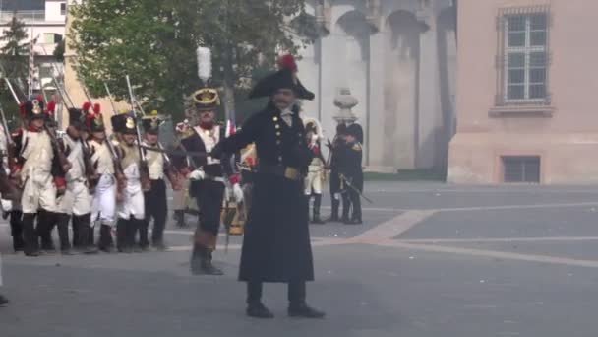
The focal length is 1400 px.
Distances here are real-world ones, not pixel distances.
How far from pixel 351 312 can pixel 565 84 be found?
25.0 metres

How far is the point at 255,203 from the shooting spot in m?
10.7

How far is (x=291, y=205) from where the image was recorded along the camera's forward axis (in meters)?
10.6

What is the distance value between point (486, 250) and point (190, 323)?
688 cm

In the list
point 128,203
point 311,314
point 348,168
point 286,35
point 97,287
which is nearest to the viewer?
point 311,314

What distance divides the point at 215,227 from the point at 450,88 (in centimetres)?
3893

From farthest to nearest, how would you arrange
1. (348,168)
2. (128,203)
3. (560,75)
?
1. (560,75)
2. (348,168)
3. (128,203)

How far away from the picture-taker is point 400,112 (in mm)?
52156

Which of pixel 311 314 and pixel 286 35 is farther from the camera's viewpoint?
pixel 286 35

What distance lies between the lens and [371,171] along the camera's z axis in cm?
4938

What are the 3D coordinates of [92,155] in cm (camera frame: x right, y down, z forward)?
(-241, -16, 1636)

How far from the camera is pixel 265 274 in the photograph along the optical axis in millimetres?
10391

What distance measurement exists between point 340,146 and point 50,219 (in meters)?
7.42

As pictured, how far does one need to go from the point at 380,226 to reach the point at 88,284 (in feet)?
28.4

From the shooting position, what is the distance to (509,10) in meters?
35.2

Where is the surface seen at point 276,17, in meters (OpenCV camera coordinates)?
(-0.64, -4.37, 40.47)

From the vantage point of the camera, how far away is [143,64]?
44.9 meters

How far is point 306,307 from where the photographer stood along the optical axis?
1031cm

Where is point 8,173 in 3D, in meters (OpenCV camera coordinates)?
(-3.34, 0.06, 16.06)

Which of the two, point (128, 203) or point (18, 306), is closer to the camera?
point (18, 306)

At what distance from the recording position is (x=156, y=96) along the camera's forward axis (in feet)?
146

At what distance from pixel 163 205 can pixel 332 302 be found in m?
5.97

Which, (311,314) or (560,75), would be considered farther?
(560,75)
